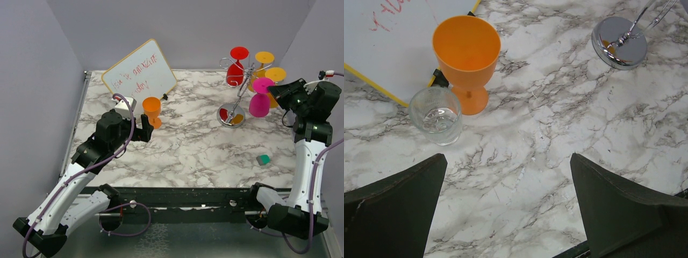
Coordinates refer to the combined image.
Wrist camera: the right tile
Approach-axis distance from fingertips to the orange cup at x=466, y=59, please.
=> about 220 mm
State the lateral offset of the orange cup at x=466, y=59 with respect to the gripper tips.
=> left: 74 mm
